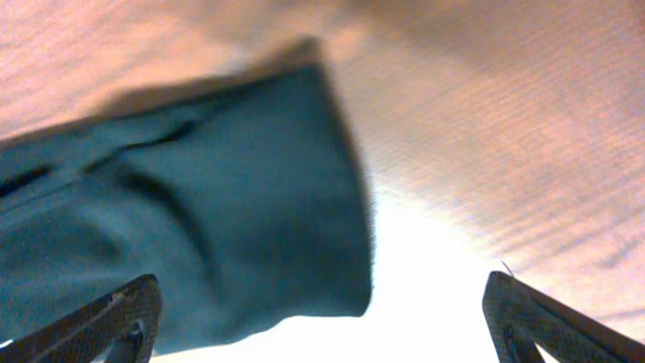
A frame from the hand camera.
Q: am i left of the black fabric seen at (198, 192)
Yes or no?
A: No
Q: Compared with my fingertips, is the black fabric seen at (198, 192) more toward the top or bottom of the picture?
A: The black fabric seen at (198, 192) is nearer the top of the picture than the fingertips.
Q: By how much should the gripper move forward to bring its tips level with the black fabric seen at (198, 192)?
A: Looks like 10.7 centimetres.
